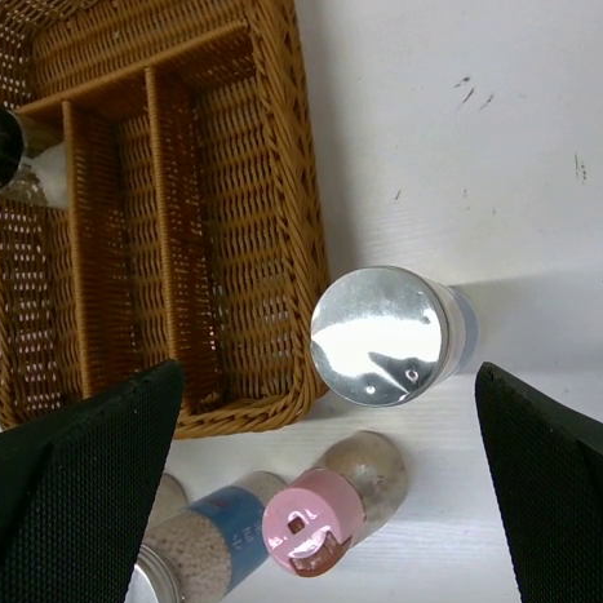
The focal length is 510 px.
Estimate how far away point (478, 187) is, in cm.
33.6
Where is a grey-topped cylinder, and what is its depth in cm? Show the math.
Pixel: (381, 336)
Endpoints: (393, 266), (393, 406)
Apparent size = 406 − 266 = 140 px
True size ≈ 5.5 cm
Depth = focal length × true size / apparent size = 510 × 5.5 / 140 = 20.0 cm
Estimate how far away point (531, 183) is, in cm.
32.4
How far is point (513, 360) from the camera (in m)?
0.326
